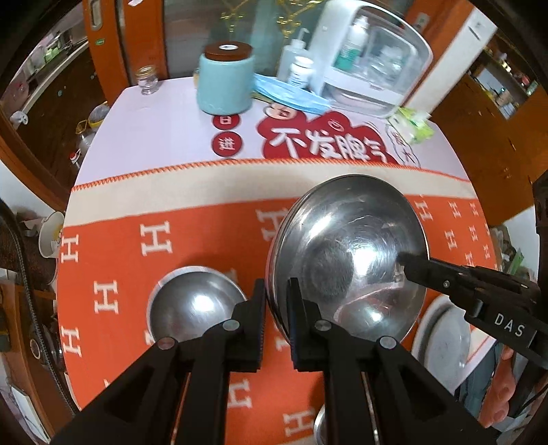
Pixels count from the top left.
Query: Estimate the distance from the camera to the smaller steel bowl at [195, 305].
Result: 215 millimeters
